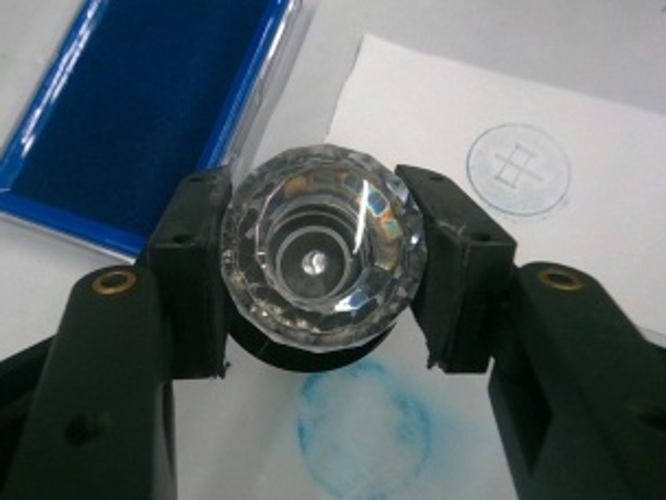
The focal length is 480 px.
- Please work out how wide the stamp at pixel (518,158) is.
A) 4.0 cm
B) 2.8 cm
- A
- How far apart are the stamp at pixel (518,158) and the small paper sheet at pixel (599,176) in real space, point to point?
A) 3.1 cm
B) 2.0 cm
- A
